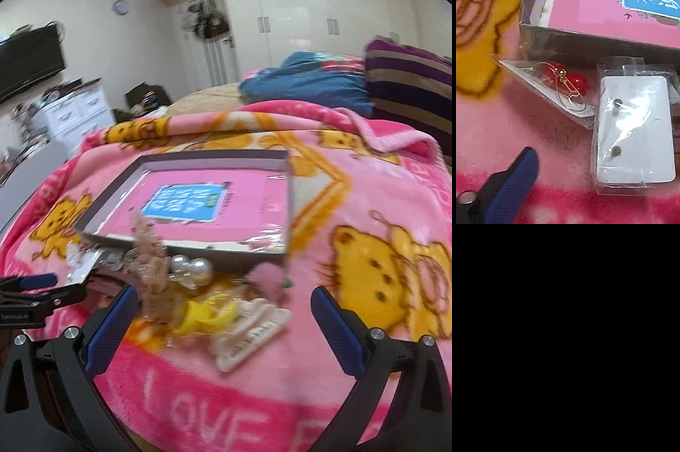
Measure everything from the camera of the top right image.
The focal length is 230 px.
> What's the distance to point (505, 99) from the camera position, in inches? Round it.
It's 6 in away.
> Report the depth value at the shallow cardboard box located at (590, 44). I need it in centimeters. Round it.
That's 15 cm.
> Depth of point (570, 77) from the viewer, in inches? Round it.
6 in, roughly.
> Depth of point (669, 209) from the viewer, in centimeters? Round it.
Somewhere near 14 cm.
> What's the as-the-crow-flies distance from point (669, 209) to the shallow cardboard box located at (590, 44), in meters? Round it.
I'd say 0.12 m.
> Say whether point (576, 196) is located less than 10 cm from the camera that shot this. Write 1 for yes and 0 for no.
0
